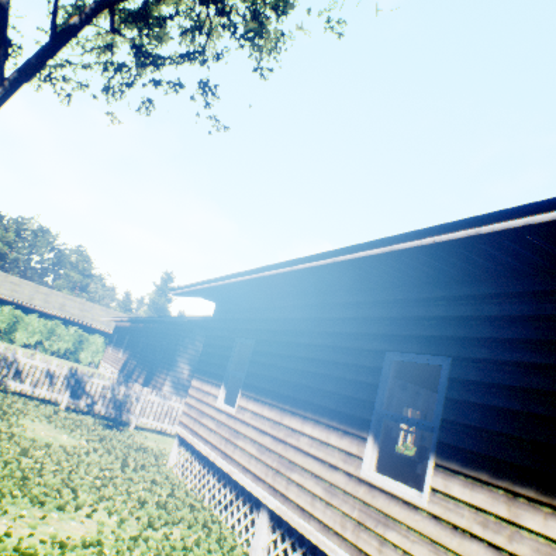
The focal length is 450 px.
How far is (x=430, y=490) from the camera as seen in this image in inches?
200

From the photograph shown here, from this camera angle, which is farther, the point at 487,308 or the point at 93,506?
the point at 93,506

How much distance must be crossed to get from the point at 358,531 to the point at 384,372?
191 centimetres

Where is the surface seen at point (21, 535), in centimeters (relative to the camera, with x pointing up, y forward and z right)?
(-317, 531, -316)

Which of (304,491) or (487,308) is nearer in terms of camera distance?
(487,308)

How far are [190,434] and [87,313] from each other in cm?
3584

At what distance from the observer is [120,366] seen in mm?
29794

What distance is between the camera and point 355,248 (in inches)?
214

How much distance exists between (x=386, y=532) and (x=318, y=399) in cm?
218

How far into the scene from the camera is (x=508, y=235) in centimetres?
396

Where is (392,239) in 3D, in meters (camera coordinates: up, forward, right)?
(0.41, 4.91, 1.17)

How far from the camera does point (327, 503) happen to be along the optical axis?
6.26 m

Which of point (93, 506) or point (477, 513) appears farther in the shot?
point (93, 506)

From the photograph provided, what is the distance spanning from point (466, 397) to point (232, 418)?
544 cm

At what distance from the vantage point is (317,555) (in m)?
6.20

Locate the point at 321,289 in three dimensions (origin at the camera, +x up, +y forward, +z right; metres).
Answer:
(-0.19, 7.89, 0.70)

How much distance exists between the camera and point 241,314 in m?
10.9

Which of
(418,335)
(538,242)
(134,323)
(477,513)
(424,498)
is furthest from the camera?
(134,323)

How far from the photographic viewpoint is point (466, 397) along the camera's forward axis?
509 cm

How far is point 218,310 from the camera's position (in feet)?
40.4

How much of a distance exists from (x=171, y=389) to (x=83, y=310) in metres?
27.1

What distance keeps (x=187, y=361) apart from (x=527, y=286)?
56.9 feet

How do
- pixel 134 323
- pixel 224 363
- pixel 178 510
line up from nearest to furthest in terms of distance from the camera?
pixel 178 510
pixel 224 363
pixel 134 323
